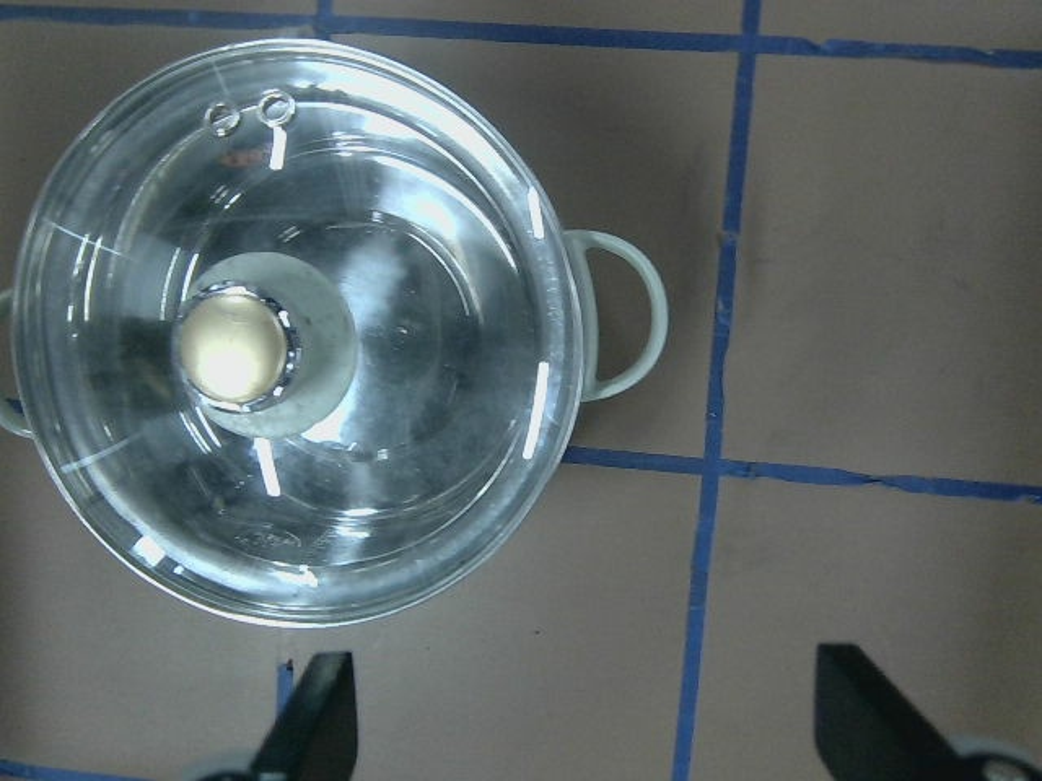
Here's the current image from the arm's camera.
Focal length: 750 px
distance camera the lid at pixel [298, 357]
Tell me briefly.
Looks like 25.7 cm.
For a two-finger grasp, how wide is the lid at pixel [298, 357]? Tell me briefly.
About 23.9 cm across.
